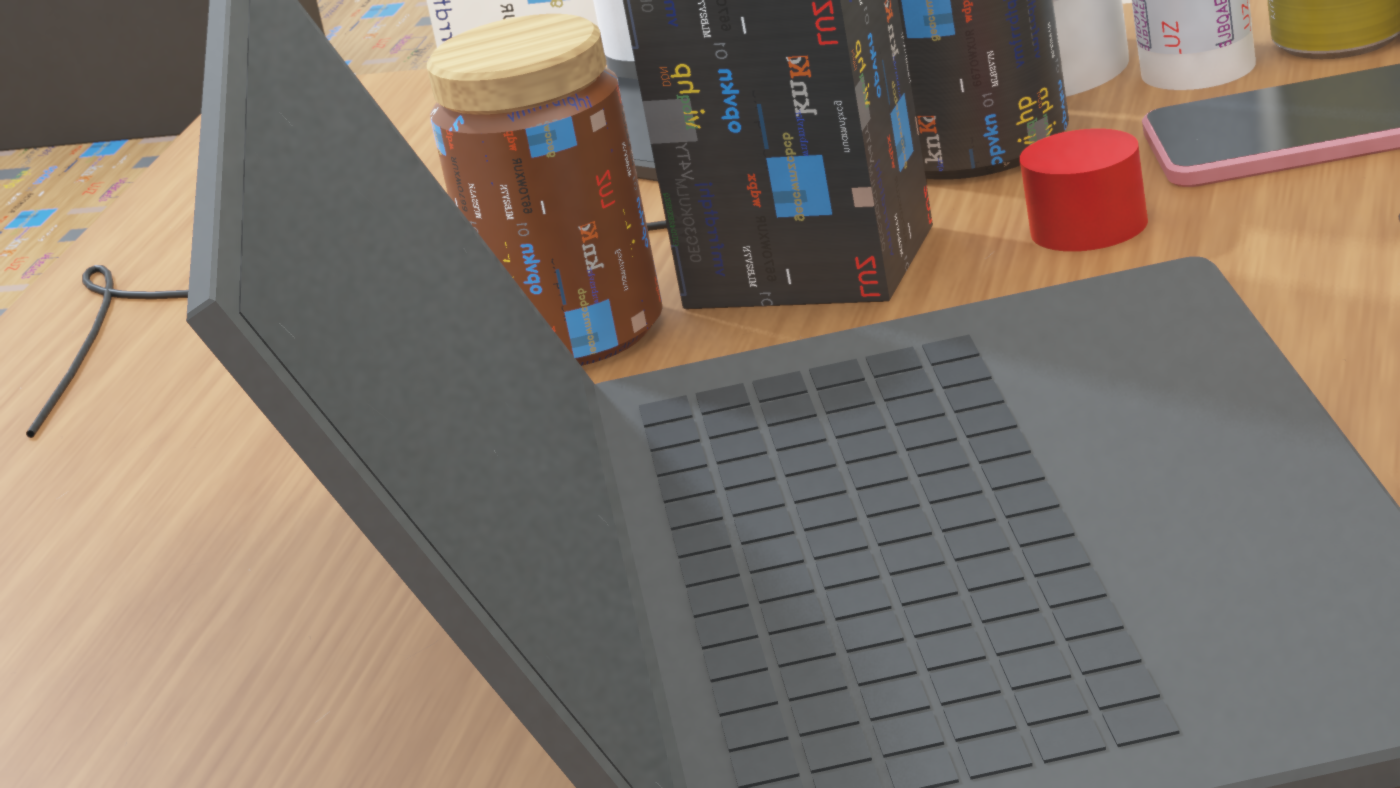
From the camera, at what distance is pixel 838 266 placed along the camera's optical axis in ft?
3.583

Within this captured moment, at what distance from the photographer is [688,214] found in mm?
1101

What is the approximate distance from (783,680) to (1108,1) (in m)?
0.487

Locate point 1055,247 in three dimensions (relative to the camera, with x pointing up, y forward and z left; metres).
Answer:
(0.052, 1.108, -0.126)

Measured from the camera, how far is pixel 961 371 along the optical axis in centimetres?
100.0

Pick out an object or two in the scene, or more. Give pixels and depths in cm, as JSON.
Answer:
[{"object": "laptop", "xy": [806, 495], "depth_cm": 94.0}, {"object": "jar", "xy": [549, 174], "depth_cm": 105.5}]

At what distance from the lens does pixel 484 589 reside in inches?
28.97

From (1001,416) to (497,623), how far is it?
28.0cm

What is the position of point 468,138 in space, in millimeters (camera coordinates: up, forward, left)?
(86, 1054, 78)

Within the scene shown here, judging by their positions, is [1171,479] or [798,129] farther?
[798,129]

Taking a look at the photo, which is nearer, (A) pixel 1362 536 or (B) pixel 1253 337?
(A) pixel 1362 536

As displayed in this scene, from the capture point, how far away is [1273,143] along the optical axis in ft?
3.744

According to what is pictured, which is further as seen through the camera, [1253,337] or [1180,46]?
[1180,46]

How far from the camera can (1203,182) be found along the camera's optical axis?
113.6 cm

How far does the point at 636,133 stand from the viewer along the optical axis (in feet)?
4.175

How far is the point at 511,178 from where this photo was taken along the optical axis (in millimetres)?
1055

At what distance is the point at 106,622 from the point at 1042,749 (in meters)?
0.330

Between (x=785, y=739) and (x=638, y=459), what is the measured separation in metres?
0.188
